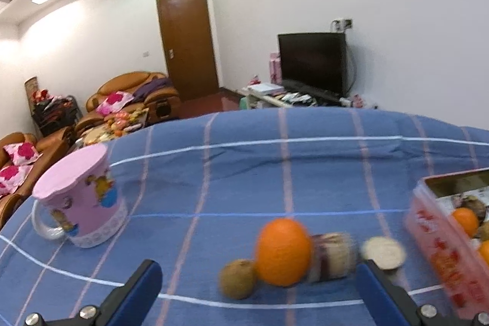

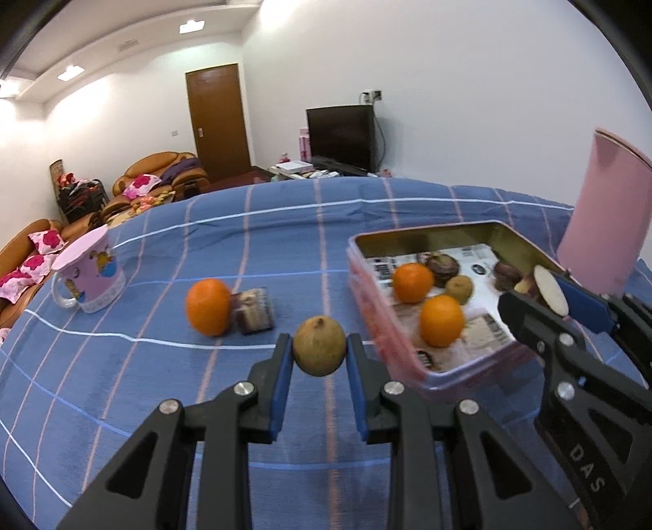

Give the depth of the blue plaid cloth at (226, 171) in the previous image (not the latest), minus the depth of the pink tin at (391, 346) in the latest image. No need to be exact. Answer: 12 centimetres
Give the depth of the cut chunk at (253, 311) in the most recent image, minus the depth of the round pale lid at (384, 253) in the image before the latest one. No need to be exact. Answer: 4 centimetres
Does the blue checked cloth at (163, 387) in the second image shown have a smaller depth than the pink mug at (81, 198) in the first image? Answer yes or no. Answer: yes
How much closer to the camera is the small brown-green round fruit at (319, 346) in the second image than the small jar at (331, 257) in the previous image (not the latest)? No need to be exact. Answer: 4 centimetres
